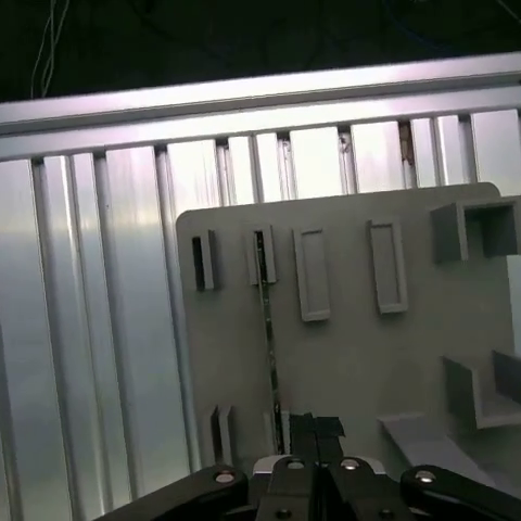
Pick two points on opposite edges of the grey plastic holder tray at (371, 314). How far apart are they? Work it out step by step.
Physical size ≈ 20.6 cm
Edge pixels: (190, 362), (511, 334)
Apparent size = √((511 − 190)² + (362 − 334)²) = 322 px
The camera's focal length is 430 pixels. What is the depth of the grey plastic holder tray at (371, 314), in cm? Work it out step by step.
Distance from the camera = focal length × physical size / apparent size = 430 × 20.6 / 322 = 27.5 cm
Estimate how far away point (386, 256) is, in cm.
26.3
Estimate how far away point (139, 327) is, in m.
0.279
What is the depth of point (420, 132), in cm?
28.0
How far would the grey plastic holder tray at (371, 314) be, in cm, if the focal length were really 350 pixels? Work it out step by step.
Distance from the camera = focal length × physical size / apparent size = 350 × 20.6 / 322 = 22.4 cm
